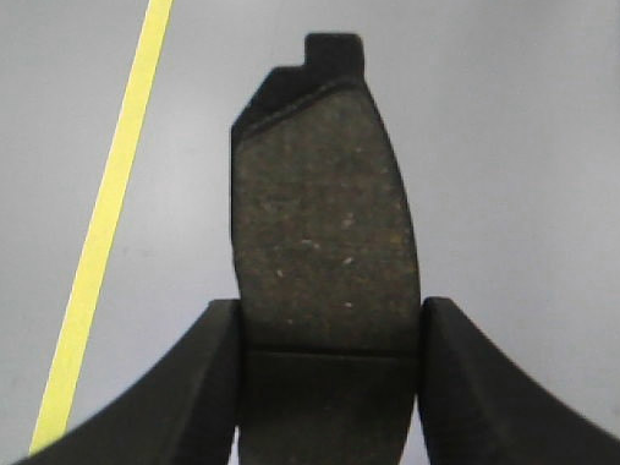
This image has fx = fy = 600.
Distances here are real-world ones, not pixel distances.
Straight-line distance, pixel x=262, y=428 to pixel x=390, y=160: 5.9 cm.
Measured from the camera, pixel x=281, y=142 is 11.5 cm away.
Measured point to point, pixel x=303, y=99 and pixel x=281, y=142 are 0.9 cm apart.
Looking through the camera, pixel x=317, y=273 is about 11.8 cm away.
The camera sees pixel x=390, y=160 at a depth of 11.5 cm.
